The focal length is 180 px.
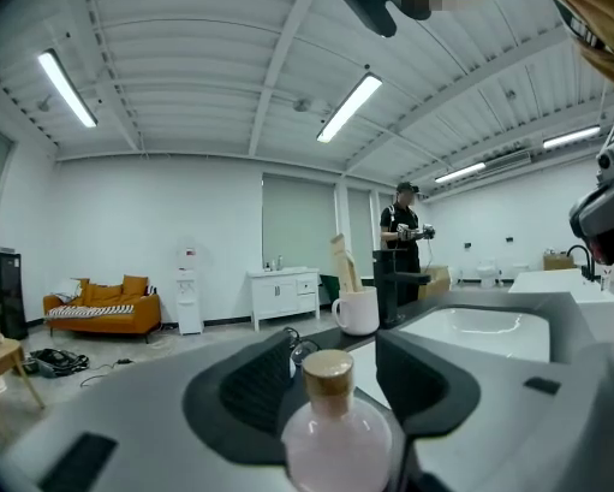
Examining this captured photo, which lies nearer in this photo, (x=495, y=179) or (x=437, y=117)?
(x=437, y=117)

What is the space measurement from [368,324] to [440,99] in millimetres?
2639

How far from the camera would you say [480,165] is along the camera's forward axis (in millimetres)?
2343

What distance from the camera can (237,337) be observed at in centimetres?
206.6

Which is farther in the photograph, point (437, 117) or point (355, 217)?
point (355, 217)

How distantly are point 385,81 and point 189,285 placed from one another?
3372mm

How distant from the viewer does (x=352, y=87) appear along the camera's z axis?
5.293 ft

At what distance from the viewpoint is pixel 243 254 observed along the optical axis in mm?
2755

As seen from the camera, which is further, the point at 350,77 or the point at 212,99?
the point at 212,99

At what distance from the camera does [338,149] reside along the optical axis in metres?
2.912

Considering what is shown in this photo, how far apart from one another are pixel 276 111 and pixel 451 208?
467.0 centimetres

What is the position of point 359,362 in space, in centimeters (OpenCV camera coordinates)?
(7.8, 18.4, 24.7)

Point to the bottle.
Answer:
[334, 445]

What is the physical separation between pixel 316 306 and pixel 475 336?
2.408 m

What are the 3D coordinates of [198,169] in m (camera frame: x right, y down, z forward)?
(-1.722, -1.191, 2.582)

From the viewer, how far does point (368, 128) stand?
231.5cm

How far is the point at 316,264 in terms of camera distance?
3.279 m

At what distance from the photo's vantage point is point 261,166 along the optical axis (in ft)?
9.765
